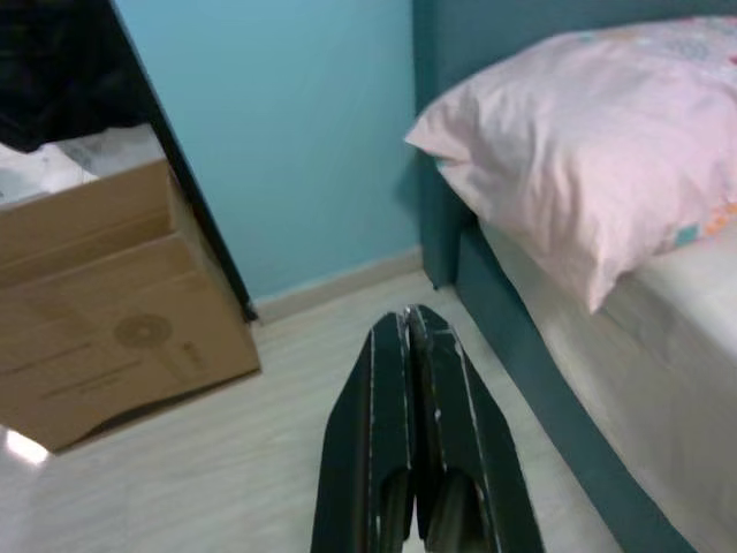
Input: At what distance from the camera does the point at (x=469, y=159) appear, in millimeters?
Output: 700
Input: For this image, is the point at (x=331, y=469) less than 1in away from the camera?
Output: no
